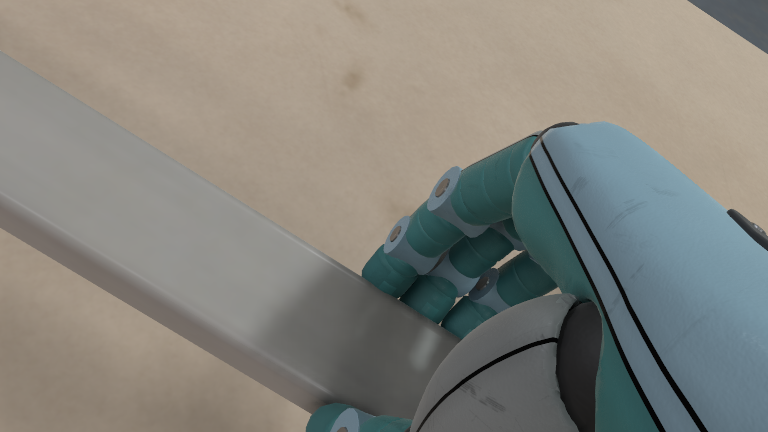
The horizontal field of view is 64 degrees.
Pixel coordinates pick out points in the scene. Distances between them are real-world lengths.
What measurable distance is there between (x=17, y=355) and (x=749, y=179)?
554 mm

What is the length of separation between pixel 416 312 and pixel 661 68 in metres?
0.47

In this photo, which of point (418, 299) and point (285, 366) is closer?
point (285, 366)

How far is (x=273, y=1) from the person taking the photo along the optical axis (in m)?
0.41

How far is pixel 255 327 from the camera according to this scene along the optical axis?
0.18 m

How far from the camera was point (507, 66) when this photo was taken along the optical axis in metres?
0.48

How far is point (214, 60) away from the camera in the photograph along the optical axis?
368 mm

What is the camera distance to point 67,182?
17.6cm

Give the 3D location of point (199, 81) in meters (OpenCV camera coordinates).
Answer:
(-0.106, -0.078, 0.356)

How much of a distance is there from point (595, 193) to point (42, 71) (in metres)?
0.31

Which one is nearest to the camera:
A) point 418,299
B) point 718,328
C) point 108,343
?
point 718,328

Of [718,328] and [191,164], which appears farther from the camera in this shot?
[191,164]

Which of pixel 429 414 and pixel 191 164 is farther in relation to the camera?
pixel 191 164

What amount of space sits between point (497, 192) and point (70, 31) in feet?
0.94

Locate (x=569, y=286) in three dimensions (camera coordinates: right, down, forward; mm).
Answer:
(32, 12, 106)

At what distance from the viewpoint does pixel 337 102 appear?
0.39 m

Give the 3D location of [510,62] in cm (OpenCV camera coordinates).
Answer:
(9.9, -12.0, 48.2)

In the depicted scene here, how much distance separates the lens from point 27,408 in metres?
0.24

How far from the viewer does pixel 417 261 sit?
0.639 feet

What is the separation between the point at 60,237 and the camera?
169 millimetres

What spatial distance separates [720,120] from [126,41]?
1.649 feet

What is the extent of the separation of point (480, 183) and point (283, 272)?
67mm

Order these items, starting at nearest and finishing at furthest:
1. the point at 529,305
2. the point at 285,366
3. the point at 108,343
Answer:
the point at 529,305 < the point at 285,366 < the point at 108,343
